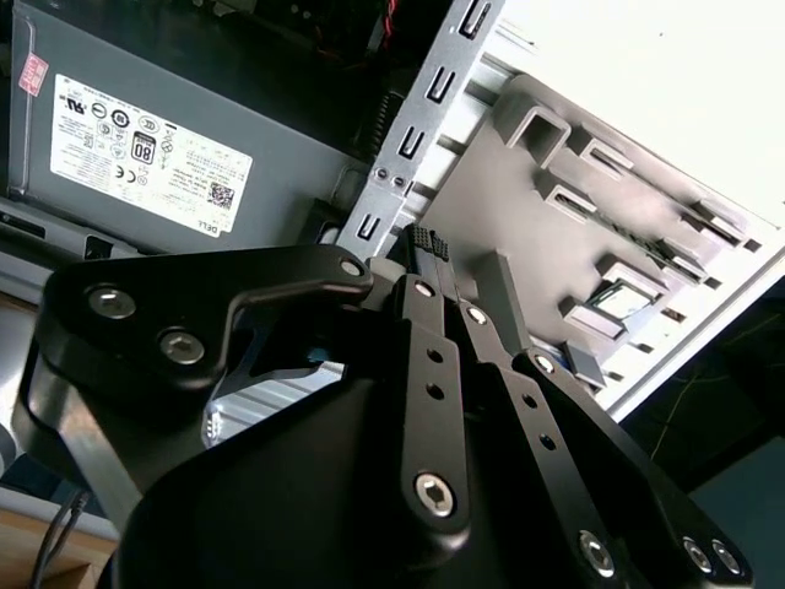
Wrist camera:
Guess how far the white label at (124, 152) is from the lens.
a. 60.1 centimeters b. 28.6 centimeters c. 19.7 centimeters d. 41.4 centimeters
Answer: c
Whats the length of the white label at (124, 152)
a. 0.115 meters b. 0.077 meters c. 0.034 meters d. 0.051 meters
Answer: b
